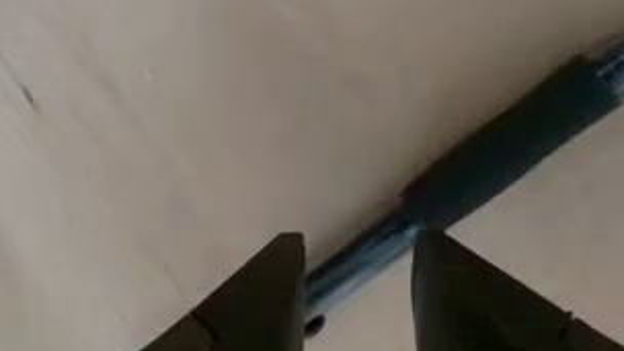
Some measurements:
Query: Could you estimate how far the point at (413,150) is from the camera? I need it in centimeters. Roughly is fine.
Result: ~13 centimeters
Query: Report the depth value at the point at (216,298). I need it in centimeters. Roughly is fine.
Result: ~8 centimeters
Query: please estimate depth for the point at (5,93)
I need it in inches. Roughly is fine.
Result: ~5 inches
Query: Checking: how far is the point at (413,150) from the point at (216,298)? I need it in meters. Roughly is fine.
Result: ~0.06 meters
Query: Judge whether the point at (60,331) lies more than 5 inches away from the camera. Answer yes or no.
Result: yes
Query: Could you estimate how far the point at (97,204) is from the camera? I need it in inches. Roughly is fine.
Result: ~6 inches
